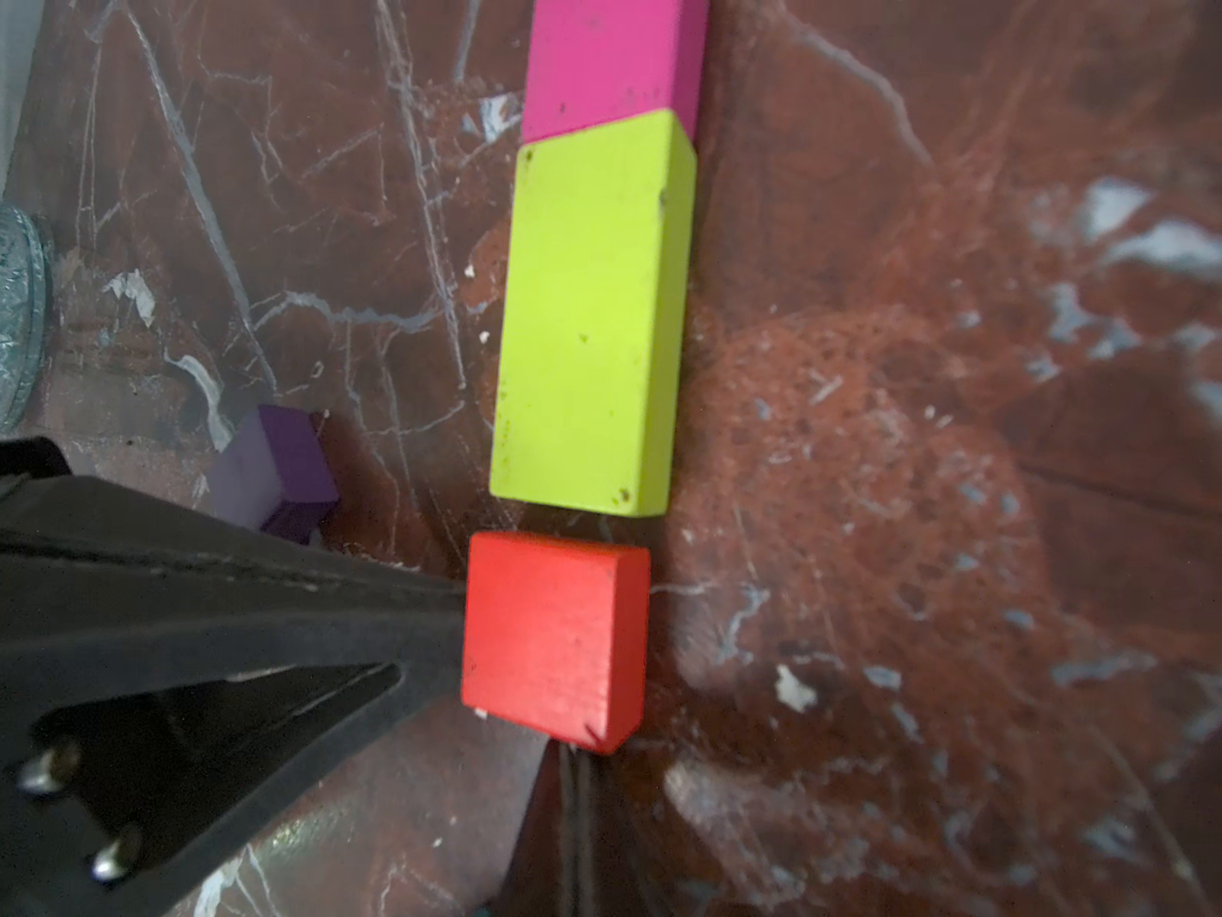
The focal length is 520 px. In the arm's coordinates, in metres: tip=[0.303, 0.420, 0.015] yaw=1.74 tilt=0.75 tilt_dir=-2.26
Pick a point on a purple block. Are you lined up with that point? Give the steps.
Purple block: at (269, 479)
Where the gripper would land if lowered straight down: (585, 747)
Offset right in the image ≈ -0.080 m
Offset up in the image ≈ 0.049 m
Image right, in the arm's axes = (cos(yaw), sin(yaw)) = (cos(1.74), sin(1.74)) = (-0.168, 0.986)
Image up, in the arm's axes = (-sin(yaw), cos(yaw)) = (-0.986, -0.168)
Move = offset right * image right + offset up * image up = -0.080 * (-0.168, 0.986) + 0.049 * (-0.986, -0.168) = (-0.035, -0.087) m
Target = tip + move = (0.303, 0.420) + (-0.035, -0.087) = (0.268, 0.333) m
Distance to move = sqrt((-0.035)^2 + (-0.087)^2) = 0.094 m
Lined up (within 0.02 m)? 0.094 >= 0.02, so no
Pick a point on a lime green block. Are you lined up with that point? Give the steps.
Lime green block: at (606, 183)
Where the gripper would land if lowered straight down: (585, 747)
Offset right in the image ≈ 0.014 m
Offset up in the image ≈ 0.092 m
Image right, in the arm's axes = (cos(yaw), sin(yaw)) = (cos(1.74), sin(1.74)) = (-0.168, 0.986)
Image up, in the arm's axes = (-sin(yaw), cos(yaw)) = (-0.986, -0.168)
Move = offset right * image right + offset up * image up = 0.014 * (-0.168, 0.986) + 0.092 * (-0.986, -0.168) = (-0.093, -0.002) m
Target = tip + move = (0.303, 0.420) + (-0.093, -0.002) = (0.210, 0.418) m
Distance to move = sqrt((-0.093)^2 + (-0.002)^2) = 0.093 m
Lined up (within 0.02 m)? 0.093 >= 0.02, so no
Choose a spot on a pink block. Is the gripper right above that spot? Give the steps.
Pink block: at (615, 55)
Where the gripper would land if lowered straight down: (585, 747)
Offset right in the image ≈ 0.016 m
Offset up in the image ≈ 0.112 m
Image right, in the arm's axes = (cos(yaw), sin(yaw)) = (cos(1.74), sin(1.74)) = (-0.168, 0.986)
Image up, in the arm's axes = (-sin(yaw), cos(yaw)) = (-0.986, -0.168)
Move = offset right * image right + offset up * image up = 0.016 * (-0.168, 0.986) + 0.112 * (-0.986, -0.168) = (-0.113, -0.003) m
Target = tip + move = (0.303, 0.420) + (-0.113, -0.003) = (0.190, 0.417) m
Distance to move = sqrt((-0.113)^2 + (-0.003)^2) = 0.113 m
Lined up (within 0.02 m)? 0.113 >= 0.02, so no
